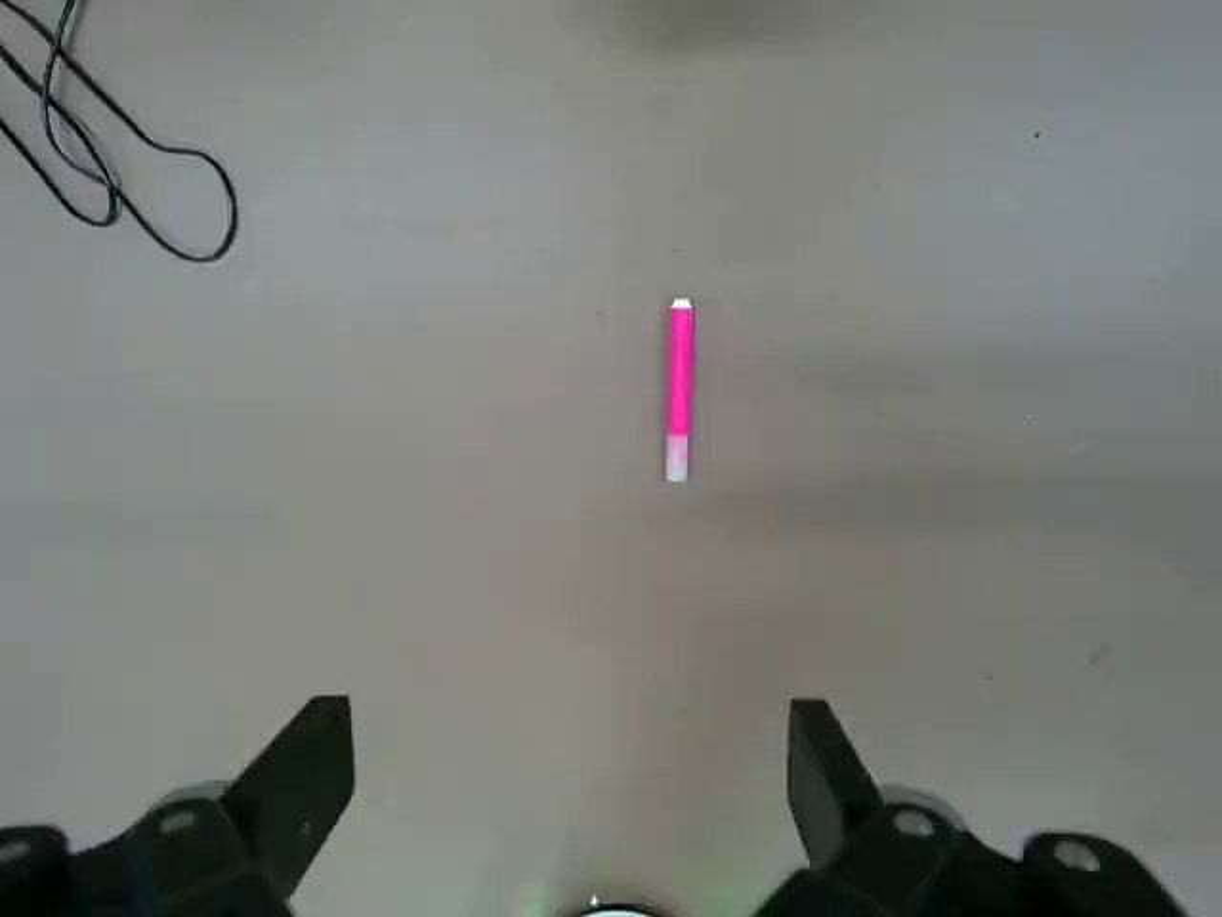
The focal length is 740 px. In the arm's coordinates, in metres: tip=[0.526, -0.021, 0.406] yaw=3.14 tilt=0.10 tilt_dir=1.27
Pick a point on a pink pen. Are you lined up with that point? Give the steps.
Pink pen: at (678, 386)
Where the gripper would land: (627, 417)
Offset right in the image ≈ 0.037 m
Offset up in the image ≈ 0.024 m
Image right, in the arm's axes = (cos(yaw), sin(yaw)) = (cos(3.14), sin(3.14)) = (-1.000, 0.002)
Image up, in the arm's axes = (-sin(yaw), cos(yaw)) = (-0.002, -1.000)
Move = offset right × image right + offset up × image up = 0.037 × (-1.000, 0.002) + 0.024 × (-0.002, -1.000) = (-0.037, -0.024) m
Goal = tip + move = (0.526, -0.021) + (-0.037, -0.024) = (0.489, -0.045) m
Distance to move = √((-0.037)² + (-0.024)²) = 0.044 m
Lined up (within 0.02 m)? 0.044 ≥ 0.02, so no
